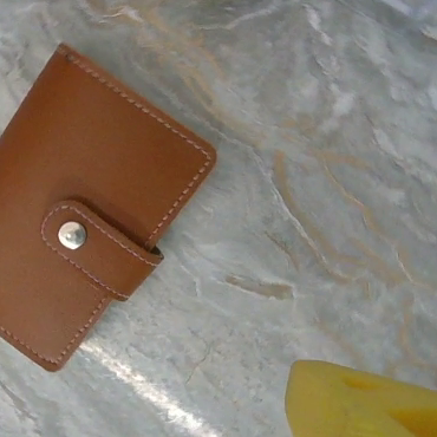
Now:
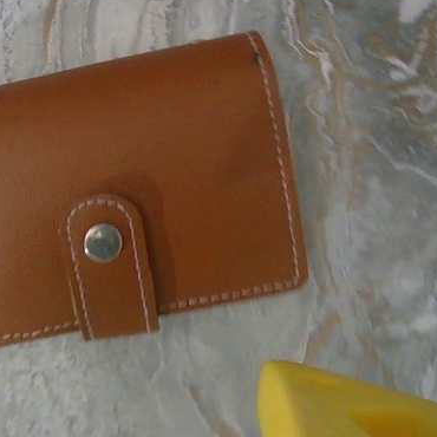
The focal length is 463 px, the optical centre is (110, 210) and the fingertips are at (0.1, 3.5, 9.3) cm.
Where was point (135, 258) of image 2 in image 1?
[99, 229]
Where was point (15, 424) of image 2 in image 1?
[142, 390]
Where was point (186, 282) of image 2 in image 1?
[146, 217]
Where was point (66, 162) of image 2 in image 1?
[19, 208]
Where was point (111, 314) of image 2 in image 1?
[118, 272]
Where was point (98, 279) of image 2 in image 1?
[89, 257]
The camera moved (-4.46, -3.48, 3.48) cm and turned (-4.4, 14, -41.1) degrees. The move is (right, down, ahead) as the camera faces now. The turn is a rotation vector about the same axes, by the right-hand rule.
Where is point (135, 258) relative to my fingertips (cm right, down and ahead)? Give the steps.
Same point in image 1: (99, 229)
Lens distortion: small
Without the rotation = (99, 229) rotated by (4.4, -14, 41.1) degrees = (-5, 144)
Disparity in x = -5 - 135 = -140 px
Pixels from centre = -5 - 110 = -115 px
Depth = (focal length * move right - pixels from centre * move ahead) / disparity = (463 * (-4.46) - (-115) * 3.48) / (-140) = (-2064.98 - (-400.2)) / (-140) = -1664.78 / (-140) = 11.9 cm
Right of the camera = (x - centre x) * depth / focal length = (135 - 110) * 11.9 / 463 = 0.6 cm
Down from the camera = (y - centre y) * depth / focal length = (258 - 210) * 11.9 / 463 = 1.2 cm
Offset = (right, down, depth) - fingertips = (0.6, 1.2, 11.9) - (0.1, 3.5, 9.3) = (0.5, -2.3, 2.6) cm
Is that point where the fingertips would close? no
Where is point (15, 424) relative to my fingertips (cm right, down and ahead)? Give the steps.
Same point in image 1: (142, 390)
Lens distortion: small
Without the rotation = (142, 390) rotated by (4.4, -14, 41.1) degrees = (-79, 297)
Disparity in y = 297 - 424 = -127 px
Pixels from centre = 297 - 210 = 87 px
Depth = (focal length * move down - pixels from centre * move ahead) / disparity = (463 * (-3.48) - 87 * 3.48) / (-127) = (-1611.24 - 302.76) / (-127) = -1914 / (-127) = 15.1 cm
Right of the camera = (x - centre x) * depth / focal length = (15 - 110) * 15.1 / 463 = -3.1 cm
Down from the camera = (y - centre y) * depth / focal length = (424 - 210) * 15.1 / 463 = 7.0 cm
Offset = (right, down, depth) - fingertips = (-3.1, 7.0, 15.1) - (0.1, 3.5, 9.3) = (-3.2, 3.5, 5.8) cm
Is that point where the fingertips would close? no
